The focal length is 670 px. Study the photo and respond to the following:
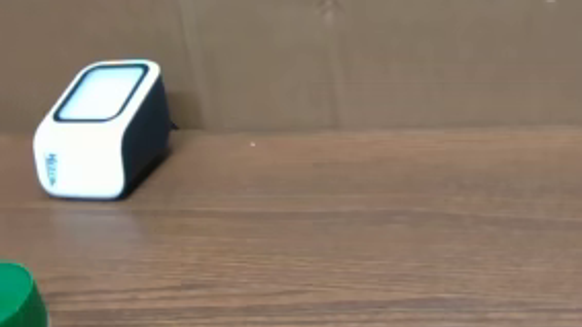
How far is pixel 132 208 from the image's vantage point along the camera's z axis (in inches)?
22.26

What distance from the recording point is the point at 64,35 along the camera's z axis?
71.5 centimetres

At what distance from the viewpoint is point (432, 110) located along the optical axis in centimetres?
62.8

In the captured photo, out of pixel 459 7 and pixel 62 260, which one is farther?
pixel 459 7

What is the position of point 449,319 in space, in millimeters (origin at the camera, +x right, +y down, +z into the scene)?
(92, 90, 386)

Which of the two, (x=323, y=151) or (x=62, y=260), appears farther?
(x=323, y=151)

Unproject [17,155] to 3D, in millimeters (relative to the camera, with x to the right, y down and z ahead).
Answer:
(-292, -9, 720)

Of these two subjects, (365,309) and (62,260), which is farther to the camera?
(62,260)

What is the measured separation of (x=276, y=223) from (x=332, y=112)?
0.18 m

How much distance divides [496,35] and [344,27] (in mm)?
137

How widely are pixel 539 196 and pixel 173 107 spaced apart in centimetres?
39.0

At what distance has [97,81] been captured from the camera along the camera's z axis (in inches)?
24.68

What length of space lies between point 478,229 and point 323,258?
0.362ft

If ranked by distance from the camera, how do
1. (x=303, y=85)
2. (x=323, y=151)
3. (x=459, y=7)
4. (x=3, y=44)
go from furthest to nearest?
1. (x=3, y=44)
2. (x=303, y=85)
3. (x=323, y=151)
4. (x=459, y=7)

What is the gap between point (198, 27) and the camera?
26.07 inches

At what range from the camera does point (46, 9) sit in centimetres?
70.8

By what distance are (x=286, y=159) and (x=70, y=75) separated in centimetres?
28.4

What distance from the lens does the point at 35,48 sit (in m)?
0.73

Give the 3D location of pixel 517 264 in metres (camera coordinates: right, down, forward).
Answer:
(0.145, 0.064, 0.423)

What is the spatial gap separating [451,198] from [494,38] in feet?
0.54

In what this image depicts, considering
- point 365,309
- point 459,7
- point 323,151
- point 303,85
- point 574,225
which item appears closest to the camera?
point 365,309

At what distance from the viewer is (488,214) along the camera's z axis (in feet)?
1.58

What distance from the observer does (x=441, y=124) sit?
24.89 inches
